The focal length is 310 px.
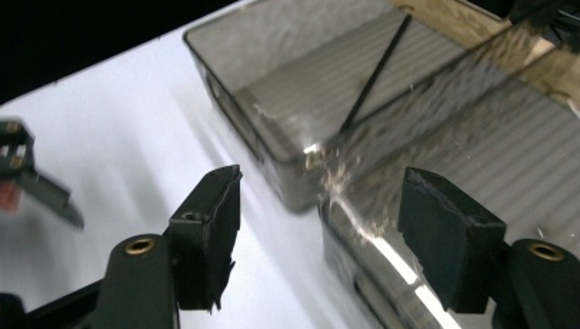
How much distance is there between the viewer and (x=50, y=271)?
231 millimetres

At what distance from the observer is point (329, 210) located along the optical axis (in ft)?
0.496

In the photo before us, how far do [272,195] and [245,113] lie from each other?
7.8 cm

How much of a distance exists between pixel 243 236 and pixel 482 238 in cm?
18.2

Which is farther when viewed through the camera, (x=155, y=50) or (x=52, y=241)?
(x=155, y=50)

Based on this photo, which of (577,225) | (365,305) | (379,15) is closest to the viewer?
(365,305)

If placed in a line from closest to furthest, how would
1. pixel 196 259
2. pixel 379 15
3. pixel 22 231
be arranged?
pixel 196 259 → pixel 22 231 → pixel 379 15

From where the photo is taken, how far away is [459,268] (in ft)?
0.229

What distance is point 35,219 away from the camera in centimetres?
25.8

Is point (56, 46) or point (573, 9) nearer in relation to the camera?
point (573, 9)

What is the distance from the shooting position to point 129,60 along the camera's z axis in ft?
1.181

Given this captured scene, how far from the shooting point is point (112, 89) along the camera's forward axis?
336 mm

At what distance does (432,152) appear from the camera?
0.210 m

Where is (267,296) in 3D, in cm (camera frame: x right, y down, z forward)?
(-1.4, 8.7, 20.4)

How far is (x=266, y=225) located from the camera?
0.231 meters

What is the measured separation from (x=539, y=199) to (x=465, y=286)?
203 mm

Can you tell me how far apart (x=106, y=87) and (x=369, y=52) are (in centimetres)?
28.6

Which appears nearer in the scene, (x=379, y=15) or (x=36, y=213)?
(x=36, y=213)

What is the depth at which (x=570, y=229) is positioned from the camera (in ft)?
0.674

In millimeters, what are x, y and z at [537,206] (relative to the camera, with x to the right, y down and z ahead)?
(174, 30, 216)

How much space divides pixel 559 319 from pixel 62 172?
13.50 inches

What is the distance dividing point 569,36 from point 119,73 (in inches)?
16.43

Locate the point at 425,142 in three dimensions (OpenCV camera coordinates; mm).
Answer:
(79, -13, 181)
